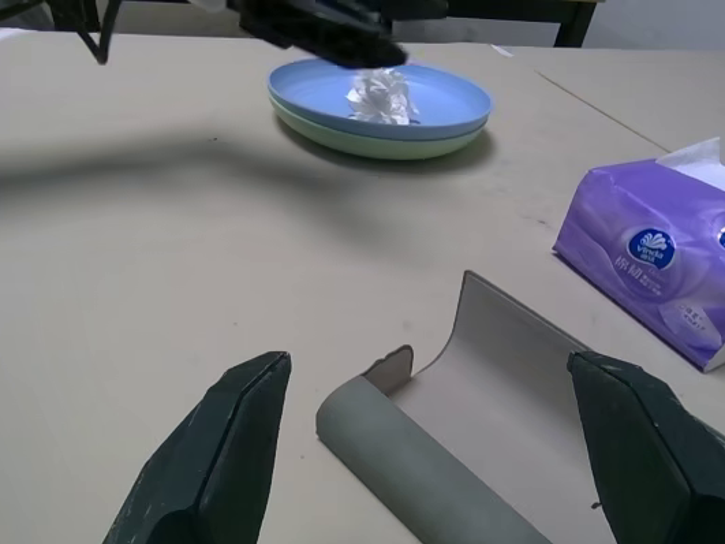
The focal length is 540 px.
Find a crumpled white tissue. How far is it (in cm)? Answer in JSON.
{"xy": [381, 93], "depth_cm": 40.1}
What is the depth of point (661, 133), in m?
0.57
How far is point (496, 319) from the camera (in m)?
0.23
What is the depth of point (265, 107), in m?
0.46
